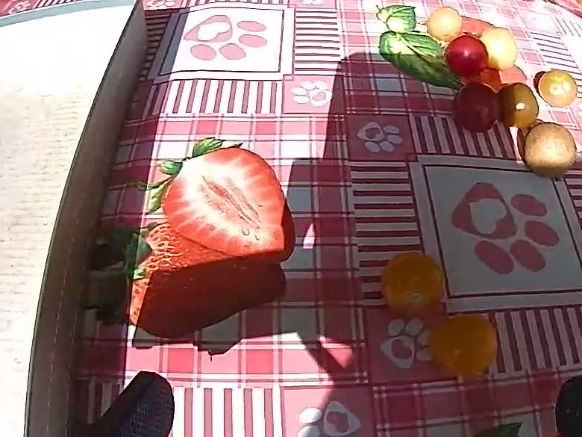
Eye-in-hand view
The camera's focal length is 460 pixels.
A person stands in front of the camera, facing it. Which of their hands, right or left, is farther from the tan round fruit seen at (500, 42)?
right
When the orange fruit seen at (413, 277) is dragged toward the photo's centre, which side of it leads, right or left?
left
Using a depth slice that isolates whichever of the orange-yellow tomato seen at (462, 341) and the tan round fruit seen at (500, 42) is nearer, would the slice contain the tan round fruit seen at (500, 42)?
no
